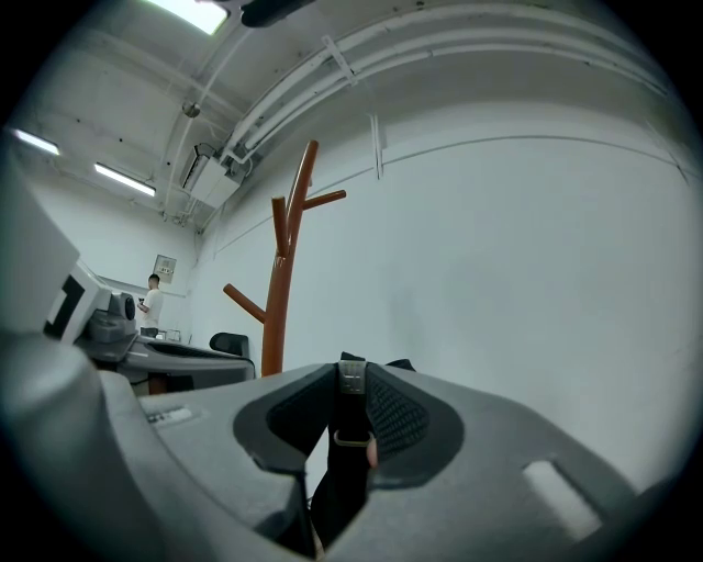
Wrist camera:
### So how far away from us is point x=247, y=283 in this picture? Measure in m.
1.188

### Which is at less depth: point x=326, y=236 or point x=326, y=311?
point x=326, y=311

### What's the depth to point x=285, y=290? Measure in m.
0.231

